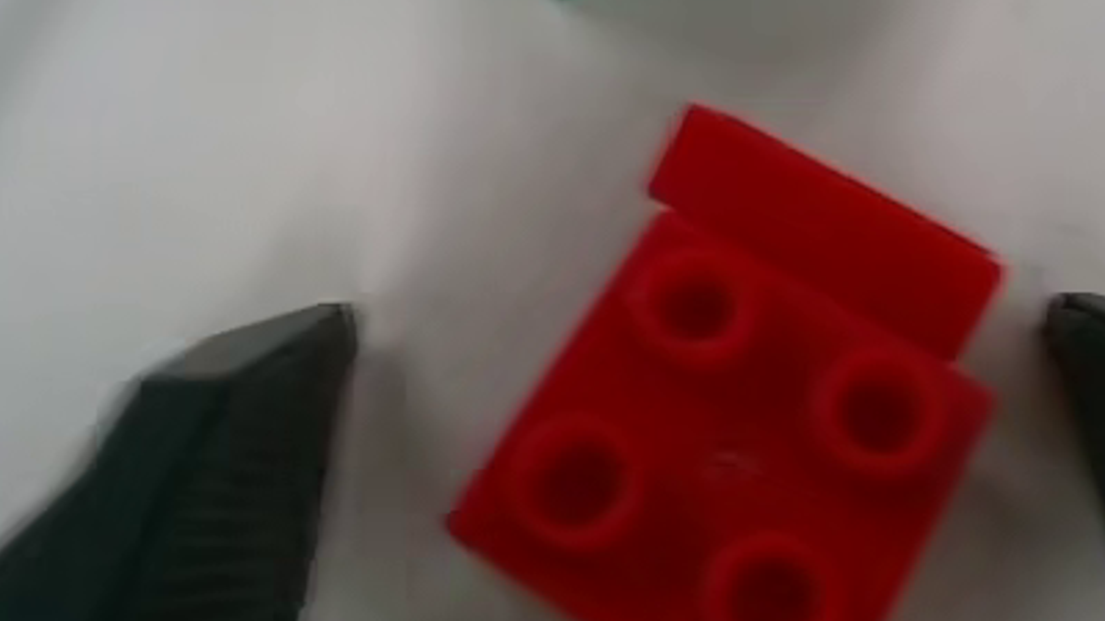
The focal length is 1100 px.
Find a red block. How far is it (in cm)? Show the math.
Position in the image: (722, 481)
Edge pixels: (580, 323), (930, 529)
Size in pixels = √((930 - 580)² + (529 - 323)²) = 406 px
Actual size ≈ 3.3 cm
Depth = focal length · actual size / size in pixels = 1100 · 3.3 / 406 = 8.9 cm
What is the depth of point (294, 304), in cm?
10.9
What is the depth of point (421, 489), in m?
0.099
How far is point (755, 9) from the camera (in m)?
0.121
